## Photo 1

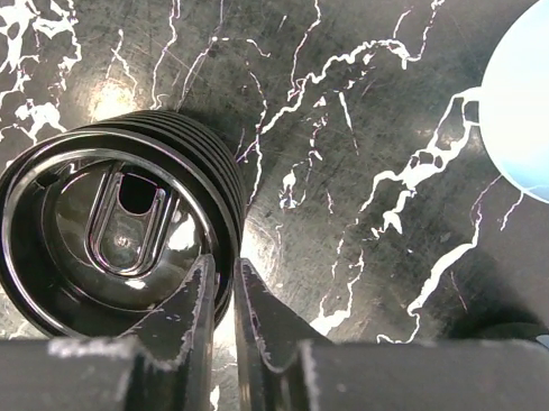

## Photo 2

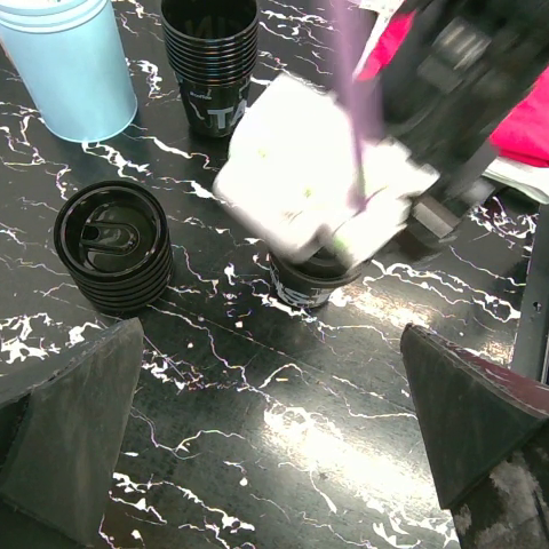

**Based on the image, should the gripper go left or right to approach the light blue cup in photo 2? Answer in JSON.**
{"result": "left"}

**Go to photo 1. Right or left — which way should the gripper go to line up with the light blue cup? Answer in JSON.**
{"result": "right"}

